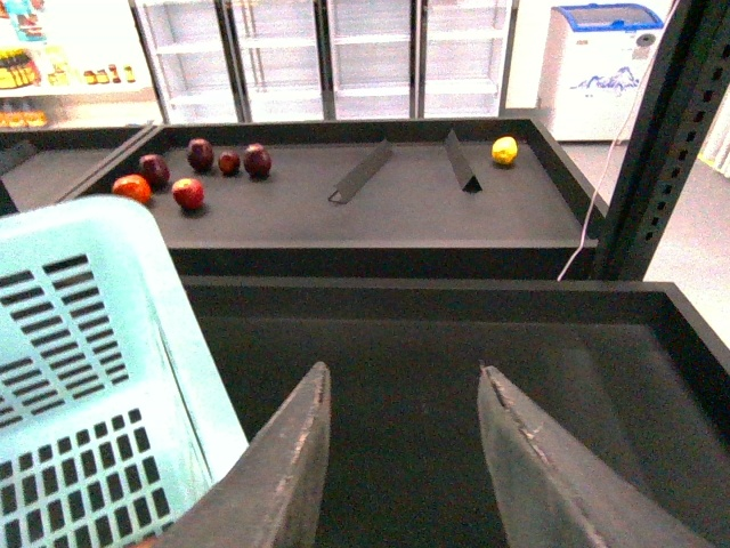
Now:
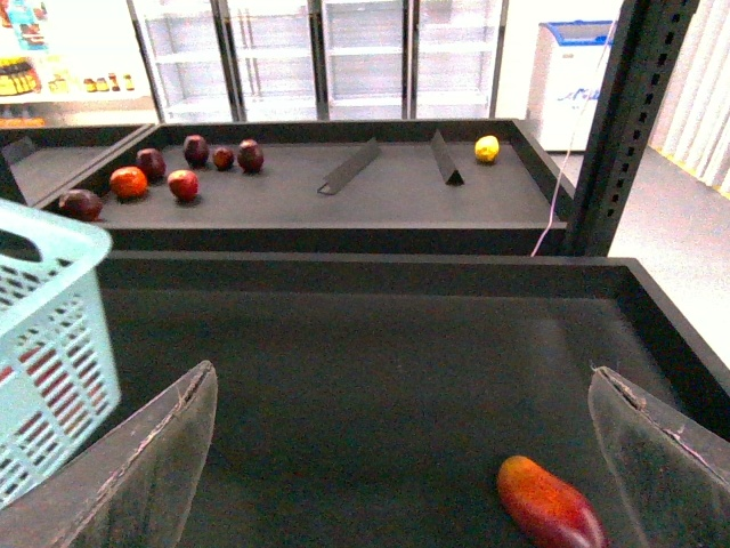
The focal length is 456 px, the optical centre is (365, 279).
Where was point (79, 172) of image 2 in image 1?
[81, 181]
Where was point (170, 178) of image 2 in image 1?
[174, 187]
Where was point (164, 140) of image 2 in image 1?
[167, 143]
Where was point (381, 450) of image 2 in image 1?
[408, 507]
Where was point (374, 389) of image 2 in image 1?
[398, 434]
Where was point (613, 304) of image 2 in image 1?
[649, 333]
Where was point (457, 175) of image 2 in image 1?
[475, 181]
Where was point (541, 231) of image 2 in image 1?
[570, 250]
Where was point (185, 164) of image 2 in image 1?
[189, 170]
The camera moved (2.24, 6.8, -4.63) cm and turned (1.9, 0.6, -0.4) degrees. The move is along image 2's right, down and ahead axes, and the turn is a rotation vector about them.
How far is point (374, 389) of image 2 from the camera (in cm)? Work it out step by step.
Same point in image 1: (398, 434)
Lens distortion: small
With the camera's turn undone = (398, 434) rotated by (-1.9, -0.6, 0.4) degrees = (392, 451)
Shift in y = 451 - 389 = 62 px
Pixels from centre = 451 - 279 = 172 px
Depth = (focal length × move down - pixels from centre × move ahead) / shift = (456 × 6.8 - 172 × (-4.63)) / 62 = (3100.8 - (-796.36)) / 62 = 3897.16 / 62 = 62.9 cm
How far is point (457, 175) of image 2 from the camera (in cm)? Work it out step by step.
Same point in image 1: (475, 181)
Lens distortion: small
With the camera's turn undone = (475, 181) rotated by (-1.9, -0.6, 0.4) degrees = (470, 198)
Shift in y = 198 - 175 = 23 px
Pixels from centre = 198 - 279 = -81 px
Depth = (focal length × move down - pixels from centre × move ahead) / shift = (456 × 6.8 - (-81) × (-4.63)) / 23 = (3100.8 - 375.03) / 23 = 2725.77 / 23 = 118.5 cm
